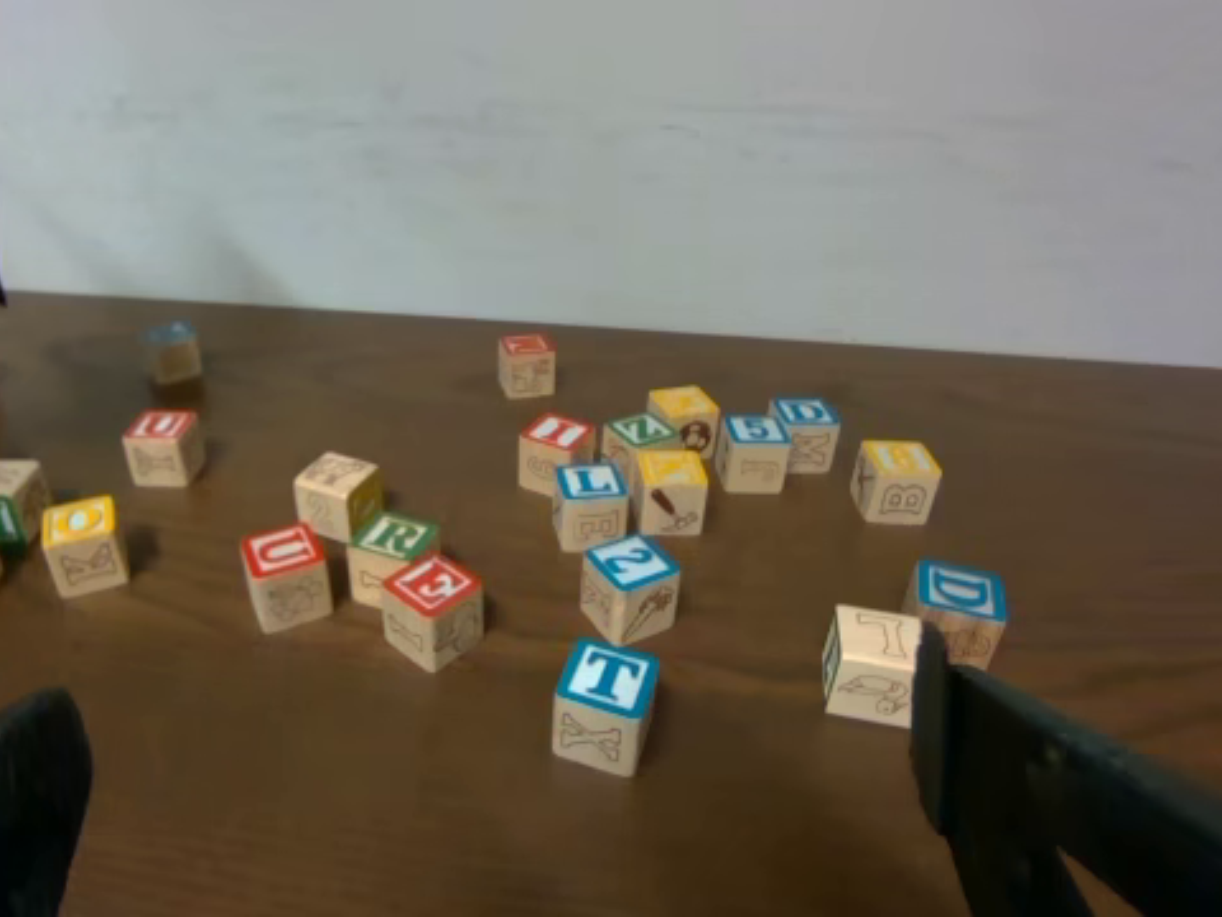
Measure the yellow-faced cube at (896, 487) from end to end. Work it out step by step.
Real span ≈ 4.0 cm
Edge pixels: (896, 441), (896, 523)
Span in pixels = 523 - 441 = 82 px
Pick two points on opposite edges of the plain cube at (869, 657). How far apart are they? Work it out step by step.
Real span ≈ 4.0 cm
Edge pixels: (863, 720), (875, 611)
Span in pixels = √((875 - 863)² + (720 - 611)²) = 110 px
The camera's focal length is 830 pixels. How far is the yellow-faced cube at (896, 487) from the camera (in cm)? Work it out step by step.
Depth = focal length × real span / span in pixels = 830 × 4.0 / 82 = 40.5 cm
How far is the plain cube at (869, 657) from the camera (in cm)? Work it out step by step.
Depth = focal length × real span / span in pixels = 830 × 4.0 / 110 = 30.2 cm
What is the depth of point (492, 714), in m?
0.310
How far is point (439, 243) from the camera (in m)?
0.609
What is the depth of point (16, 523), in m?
0.386
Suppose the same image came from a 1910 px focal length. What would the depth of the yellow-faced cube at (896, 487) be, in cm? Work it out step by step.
Depth = focal length × real span / span in pixels = 1910 × 4.0 / 82 = 93.2 cm
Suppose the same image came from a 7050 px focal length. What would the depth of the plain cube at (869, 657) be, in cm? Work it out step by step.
Depth = focal length × real span / span in pixels = 7050 × 4.0 / 110 = 256.4 cm
